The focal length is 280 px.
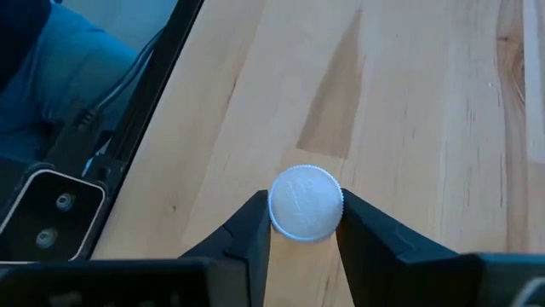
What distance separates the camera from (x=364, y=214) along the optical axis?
82 mm

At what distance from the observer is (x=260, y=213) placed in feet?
0.272

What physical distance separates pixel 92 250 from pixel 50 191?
0.158 feet

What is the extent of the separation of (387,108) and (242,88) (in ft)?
0.307

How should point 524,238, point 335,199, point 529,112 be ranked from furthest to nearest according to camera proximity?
point 529,112
point 524,238
point 335,199

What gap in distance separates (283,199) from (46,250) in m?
0.123

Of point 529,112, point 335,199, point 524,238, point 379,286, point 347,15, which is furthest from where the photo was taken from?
point 347,15

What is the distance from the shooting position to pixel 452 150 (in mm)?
154

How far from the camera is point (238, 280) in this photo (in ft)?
0.176

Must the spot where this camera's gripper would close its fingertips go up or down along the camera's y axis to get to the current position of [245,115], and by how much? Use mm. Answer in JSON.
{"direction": "up", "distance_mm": 42}

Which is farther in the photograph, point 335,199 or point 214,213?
point 214,213

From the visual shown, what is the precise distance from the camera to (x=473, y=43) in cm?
17.7

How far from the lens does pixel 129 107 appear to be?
189 millimetres

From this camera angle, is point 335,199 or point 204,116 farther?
point 204,116

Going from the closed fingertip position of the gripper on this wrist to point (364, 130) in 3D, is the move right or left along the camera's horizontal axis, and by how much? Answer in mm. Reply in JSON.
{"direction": "right", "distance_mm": 41}

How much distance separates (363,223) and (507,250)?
110 mm

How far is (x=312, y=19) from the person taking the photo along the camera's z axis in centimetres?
19.9

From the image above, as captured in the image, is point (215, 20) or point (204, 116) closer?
point (204, 116)

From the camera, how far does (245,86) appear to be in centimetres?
18.5

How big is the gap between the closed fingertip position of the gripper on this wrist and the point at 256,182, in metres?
0.056

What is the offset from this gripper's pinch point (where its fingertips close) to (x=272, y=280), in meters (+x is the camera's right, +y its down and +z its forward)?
(-0.013, 0.047, 0.032)

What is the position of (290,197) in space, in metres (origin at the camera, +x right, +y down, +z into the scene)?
(0.004, 0.015, 0.093)

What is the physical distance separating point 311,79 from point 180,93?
89 mm

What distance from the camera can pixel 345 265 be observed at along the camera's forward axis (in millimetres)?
89

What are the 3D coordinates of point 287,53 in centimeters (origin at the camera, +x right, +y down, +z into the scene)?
(0.7, -6.9, 19.1)

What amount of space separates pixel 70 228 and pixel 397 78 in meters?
0.204

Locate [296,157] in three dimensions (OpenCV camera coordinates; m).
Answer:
(0.011, 0.003, 0.163)
